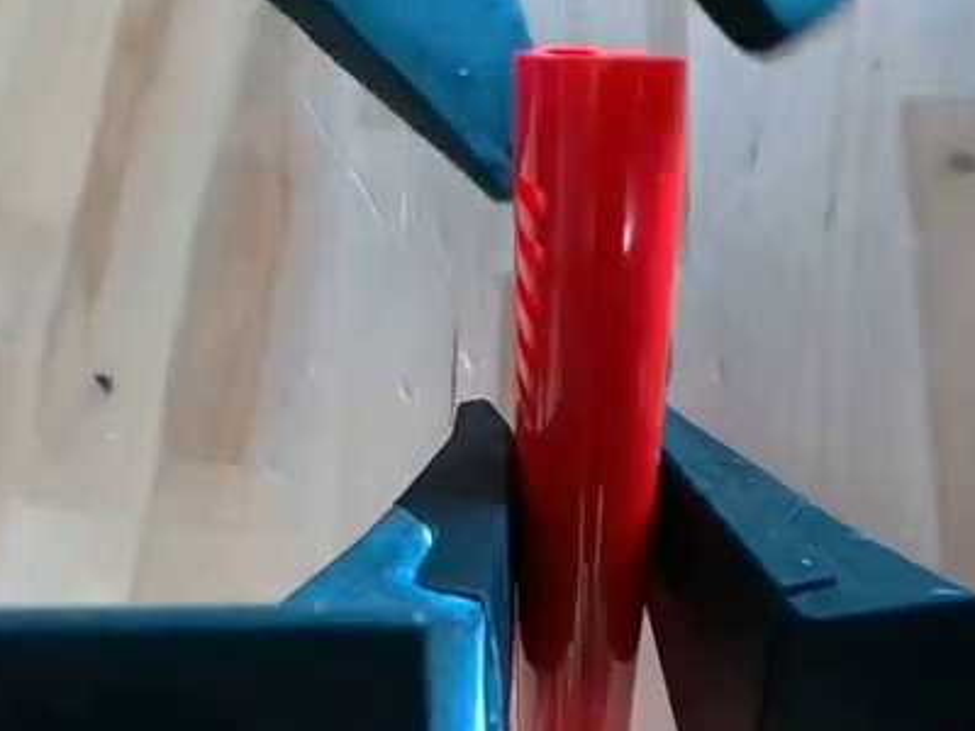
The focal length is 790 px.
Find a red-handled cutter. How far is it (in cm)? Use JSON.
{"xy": [598, 325], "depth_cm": 7.6}
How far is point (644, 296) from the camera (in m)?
0.076
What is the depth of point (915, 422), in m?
0.149
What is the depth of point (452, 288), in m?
0.187
